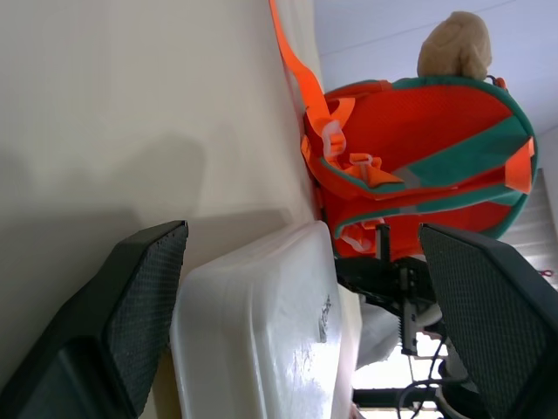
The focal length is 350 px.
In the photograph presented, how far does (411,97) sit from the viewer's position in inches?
15.01

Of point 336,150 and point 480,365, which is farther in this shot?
point 336,150

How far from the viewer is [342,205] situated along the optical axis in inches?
16.34

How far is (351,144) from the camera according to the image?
39.9 centimetres

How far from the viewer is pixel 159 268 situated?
7.7 cm

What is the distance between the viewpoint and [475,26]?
36.1cm

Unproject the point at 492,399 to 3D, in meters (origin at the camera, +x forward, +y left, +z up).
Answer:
(0.067, -0.042, -0.037)

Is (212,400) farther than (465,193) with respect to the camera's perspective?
No

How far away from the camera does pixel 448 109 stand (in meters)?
0.371

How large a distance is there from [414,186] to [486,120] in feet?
0.354

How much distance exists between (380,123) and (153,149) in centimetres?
32.4

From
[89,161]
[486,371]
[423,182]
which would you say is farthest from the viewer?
[423,182]

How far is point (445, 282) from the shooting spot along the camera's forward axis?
87mm

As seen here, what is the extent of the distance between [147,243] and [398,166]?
0.356 metres

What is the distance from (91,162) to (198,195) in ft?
0.168

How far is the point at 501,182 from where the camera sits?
13.85 inches

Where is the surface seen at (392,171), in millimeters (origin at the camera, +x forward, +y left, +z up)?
(386, -129, 44)

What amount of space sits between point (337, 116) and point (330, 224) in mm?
134

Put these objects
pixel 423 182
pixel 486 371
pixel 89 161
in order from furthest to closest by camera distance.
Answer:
pixel 423 182, pixel 89 161, pixel 486 371

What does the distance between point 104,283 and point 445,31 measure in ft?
1.411

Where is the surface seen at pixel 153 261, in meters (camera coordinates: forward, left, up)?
(0.073, 0.027, -0.011)

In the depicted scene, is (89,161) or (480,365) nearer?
(480,365)

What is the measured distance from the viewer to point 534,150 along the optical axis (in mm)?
362
